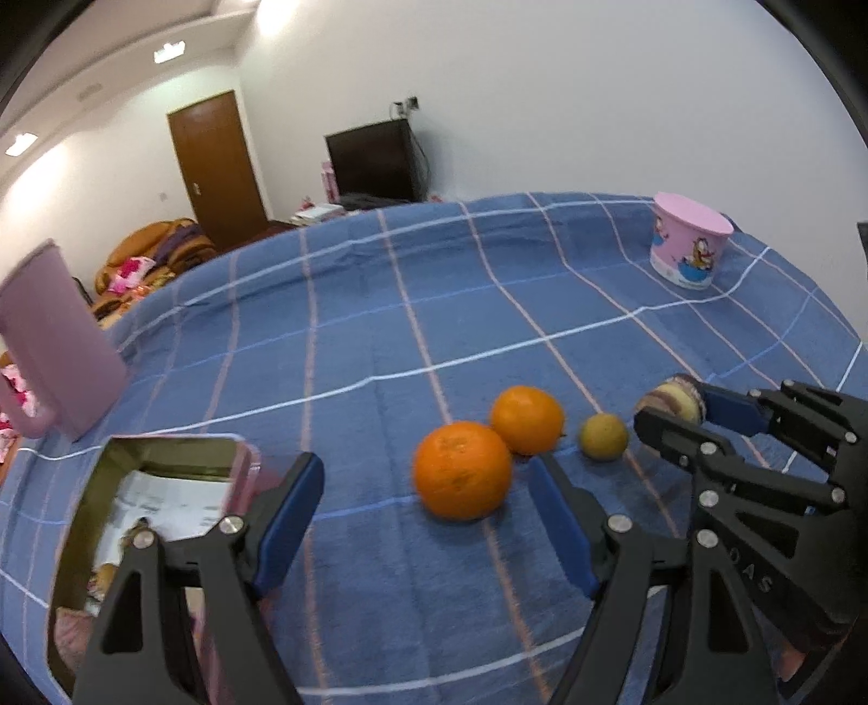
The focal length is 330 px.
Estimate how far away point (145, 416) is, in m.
0.23
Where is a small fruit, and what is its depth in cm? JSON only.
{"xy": [462, 463], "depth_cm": 13.4}
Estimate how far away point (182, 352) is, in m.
0.29
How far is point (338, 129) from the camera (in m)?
1.73
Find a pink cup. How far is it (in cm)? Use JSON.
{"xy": [691, 234], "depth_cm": 23.0}
